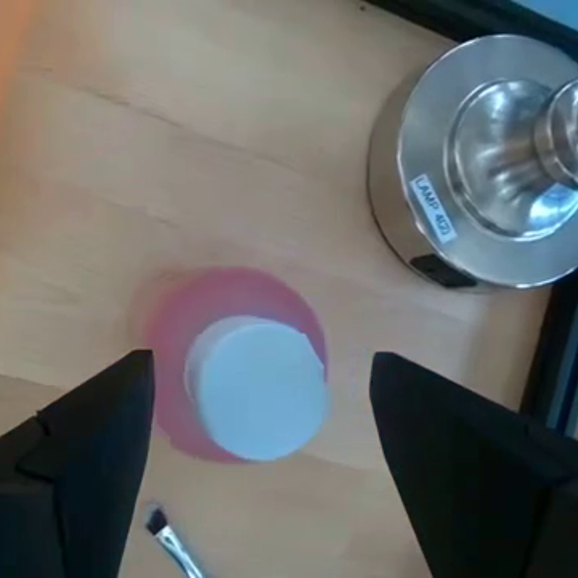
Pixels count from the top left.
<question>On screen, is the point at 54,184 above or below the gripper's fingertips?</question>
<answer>above</answer>
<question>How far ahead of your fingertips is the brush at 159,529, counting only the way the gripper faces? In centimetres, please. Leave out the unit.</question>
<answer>10.3</answer>
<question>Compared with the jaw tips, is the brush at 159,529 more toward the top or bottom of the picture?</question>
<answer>bottom</answer>
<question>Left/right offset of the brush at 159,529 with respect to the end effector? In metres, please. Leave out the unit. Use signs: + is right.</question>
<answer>-0.040</answer>
